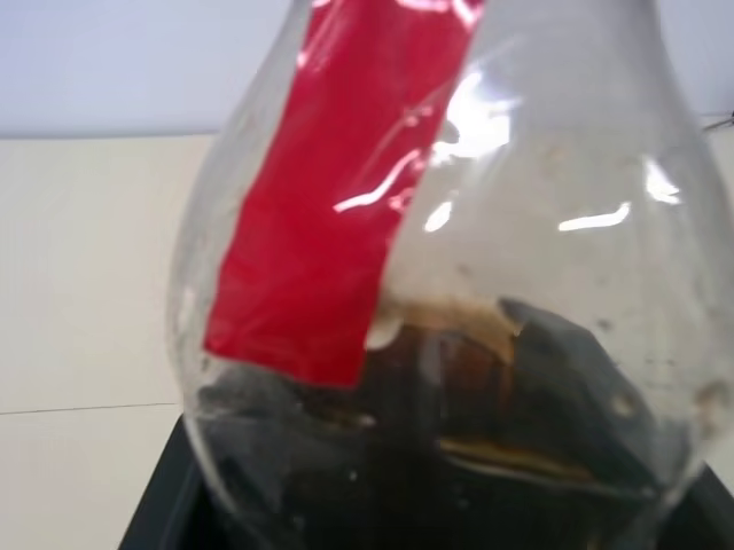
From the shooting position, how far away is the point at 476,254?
0.223m

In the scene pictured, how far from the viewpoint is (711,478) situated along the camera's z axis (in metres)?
0.062

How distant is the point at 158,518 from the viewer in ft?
0.195

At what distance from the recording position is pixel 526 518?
6.1 cm

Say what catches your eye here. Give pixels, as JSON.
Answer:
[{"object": "dark drink", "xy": [459, 411]}]

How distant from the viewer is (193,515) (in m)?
0.061
